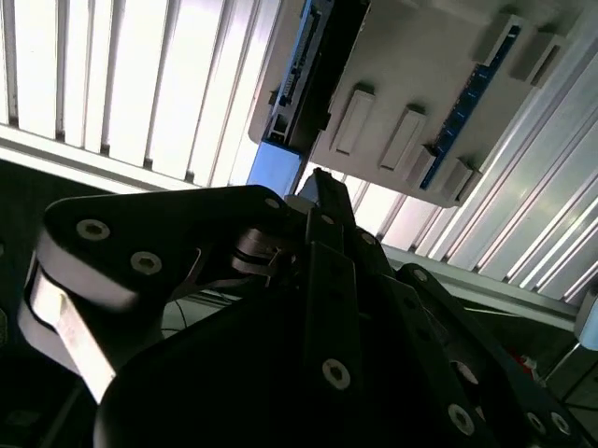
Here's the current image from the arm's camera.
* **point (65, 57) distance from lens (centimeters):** 29.6
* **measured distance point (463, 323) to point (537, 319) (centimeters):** 40.7
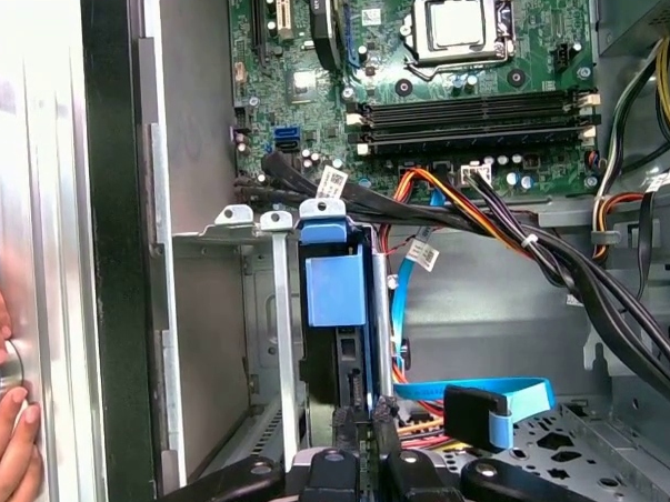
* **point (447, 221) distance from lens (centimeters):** 24.2
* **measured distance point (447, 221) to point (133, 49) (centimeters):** 16.8
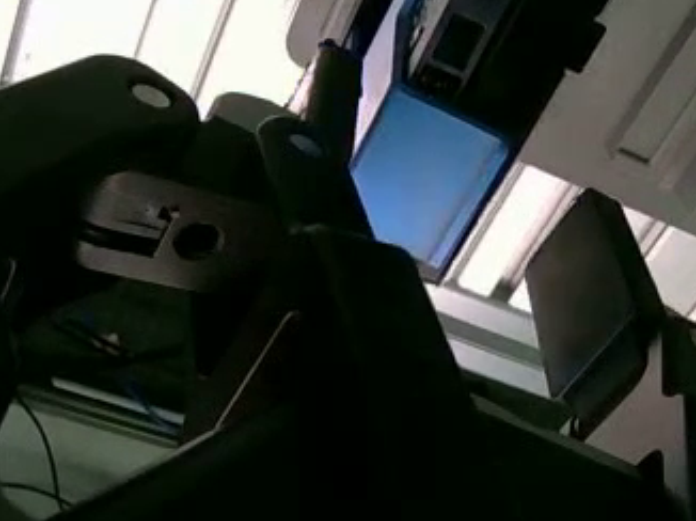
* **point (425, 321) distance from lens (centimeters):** 8.6
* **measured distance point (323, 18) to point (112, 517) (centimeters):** 22.9
